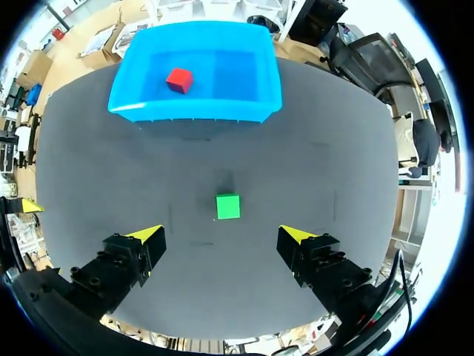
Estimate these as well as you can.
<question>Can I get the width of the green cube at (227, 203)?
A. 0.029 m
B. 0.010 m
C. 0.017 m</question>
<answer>A</answer>
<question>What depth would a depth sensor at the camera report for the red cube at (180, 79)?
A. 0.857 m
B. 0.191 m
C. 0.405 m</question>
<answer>B</answer>
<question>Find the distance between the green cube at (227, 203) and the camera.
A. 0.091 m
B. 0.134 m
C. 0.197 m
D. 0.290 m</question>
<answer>C</answer>
